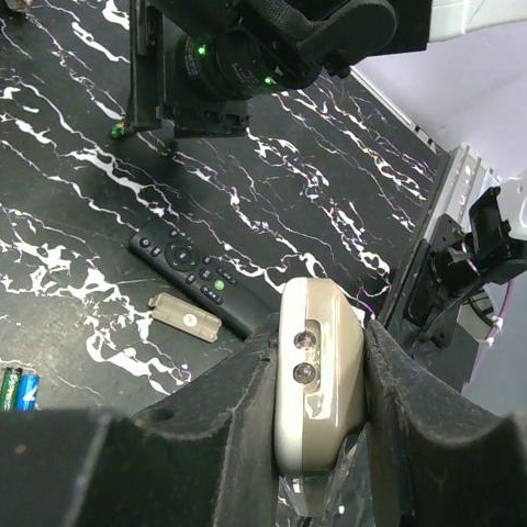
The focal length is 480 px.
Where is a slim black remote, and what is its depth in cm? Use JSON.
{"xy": [202, 277], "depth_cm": 40.6}
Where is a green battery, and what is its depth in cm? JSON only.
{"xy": [12, 372], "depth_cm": 30.8}
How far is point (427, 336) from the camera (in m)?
0.541
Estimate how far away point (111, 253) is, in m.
0.385
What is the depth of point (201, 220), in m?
0.447
